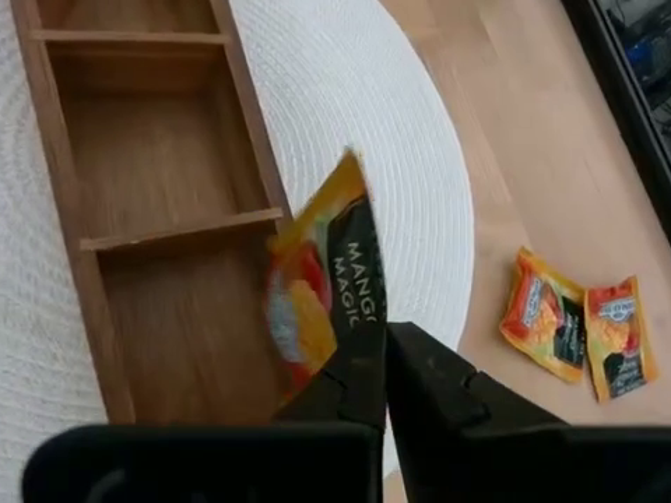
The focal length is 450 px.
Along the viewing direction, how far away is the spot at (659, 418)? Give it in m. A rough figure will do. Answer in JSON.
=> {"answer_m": 0.30}
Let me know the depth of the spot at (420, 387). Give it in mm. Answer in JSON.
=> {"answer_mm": 73}
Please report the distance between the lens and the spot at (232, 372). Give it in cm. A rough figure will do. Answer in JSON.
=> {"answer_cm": 19}
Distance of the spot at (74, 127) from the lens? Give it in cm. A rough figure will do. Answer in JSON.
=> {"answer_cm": 19}
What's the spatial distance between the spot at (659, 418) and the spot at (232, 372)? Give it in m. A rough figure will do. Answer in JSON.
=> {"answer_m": 0.29}
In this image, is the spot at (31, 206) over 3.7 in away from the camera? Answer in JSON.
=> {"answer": true}
